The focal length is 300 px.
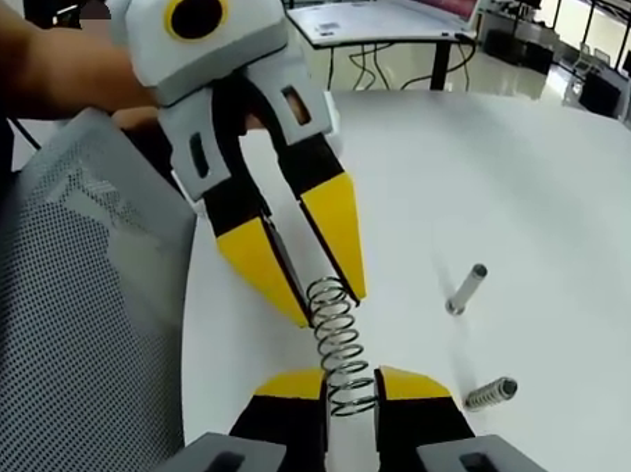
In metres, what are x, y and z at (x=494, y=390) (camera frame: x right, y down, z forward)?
(0.106, 0.094, 0.137)

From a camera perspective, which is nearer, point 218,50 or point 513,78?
point 218,50

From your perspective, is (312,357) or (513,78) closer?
(312,357)

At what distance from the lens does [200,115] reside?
5.10 inches

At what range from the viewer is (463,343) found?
201 millimetres

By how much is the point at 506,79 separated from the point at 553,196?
11.860ft

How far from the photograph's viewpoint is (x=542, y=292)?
219 millimetres

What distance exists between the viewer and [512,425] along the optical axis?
0.490 feet

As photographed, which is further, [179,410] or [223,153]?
[179,410]

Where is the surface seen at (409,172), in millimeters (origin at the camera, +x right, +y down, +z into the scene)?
(112, -77, 340)

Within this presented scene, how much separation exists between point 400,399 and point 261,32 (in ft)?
0.525

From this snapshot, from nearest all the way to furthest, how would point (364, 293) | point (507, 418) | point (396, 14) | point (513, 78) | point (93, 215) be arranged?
point (364, 293), point (507, 418), point (93, 215), point (396, 14), point (513, 78)

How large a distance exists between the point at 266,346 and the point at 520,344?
0.210 metres

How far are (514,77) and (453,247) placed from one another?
13.614ft

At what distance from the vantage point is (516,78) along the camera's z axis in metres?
2.786

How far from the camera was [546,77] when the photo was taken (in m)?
3.093

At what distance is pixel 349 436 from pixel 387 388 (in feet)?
0.377

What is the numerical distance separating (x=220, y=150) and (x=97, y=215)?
0.180 m

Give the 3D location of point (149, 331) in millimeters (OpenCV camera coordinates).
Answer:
(-156, 86, 234)

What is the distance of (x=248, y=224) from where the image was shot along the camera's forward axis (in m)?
0.114

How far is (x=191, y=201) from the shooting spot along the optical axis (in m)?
0.123

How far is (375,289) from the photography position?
24.1 cm

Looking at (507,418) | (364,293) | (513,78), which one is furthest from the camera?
(513,78)
